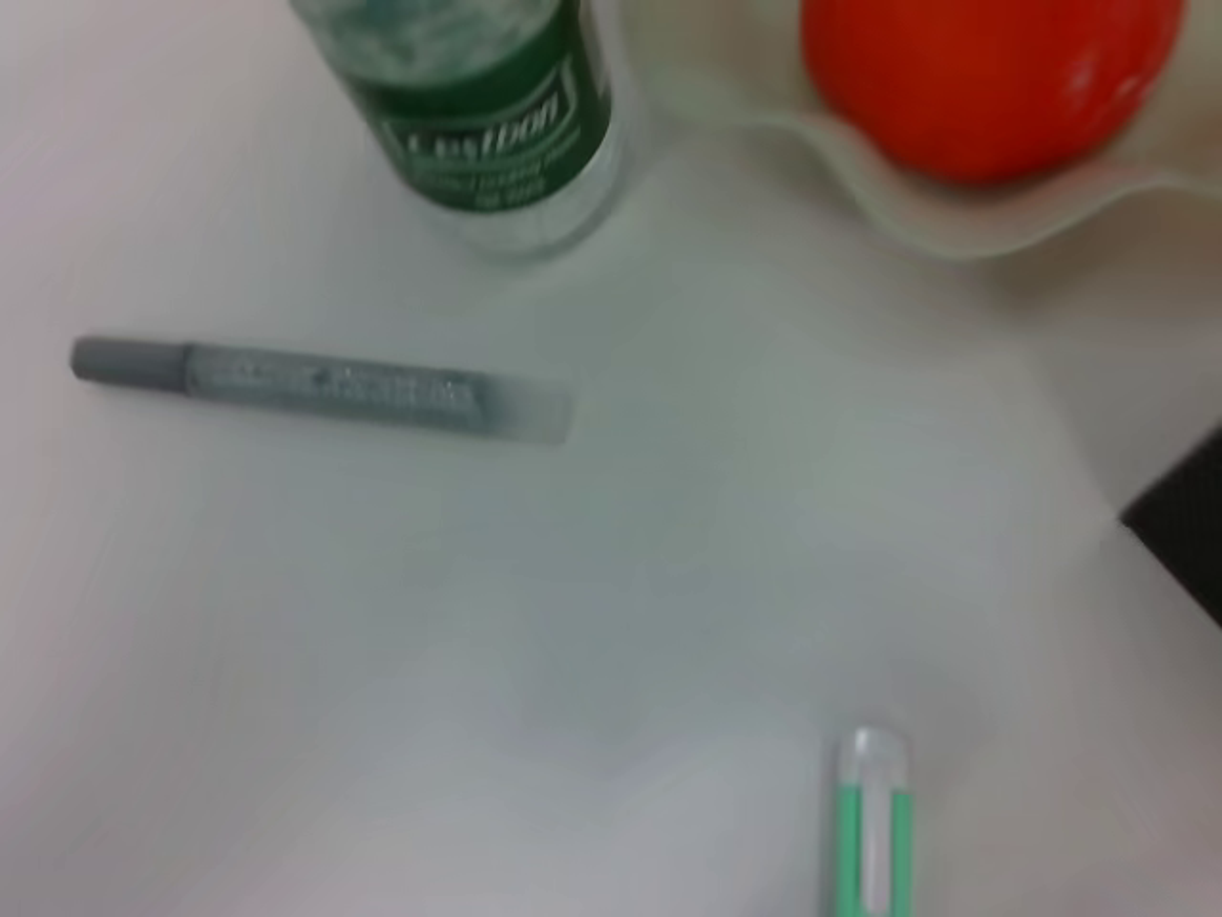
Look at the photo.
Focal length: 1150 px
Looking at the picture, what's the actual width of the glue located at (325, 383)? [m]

Roughly 0.015 metres.

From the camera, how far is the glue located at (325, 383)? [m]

Roughly 0.294 metres.

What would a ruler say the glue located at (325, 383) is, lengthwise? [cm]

Roughly 13.2 centimetres.

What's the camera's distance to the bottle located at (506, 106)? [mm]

Roughly 243 millimetres.

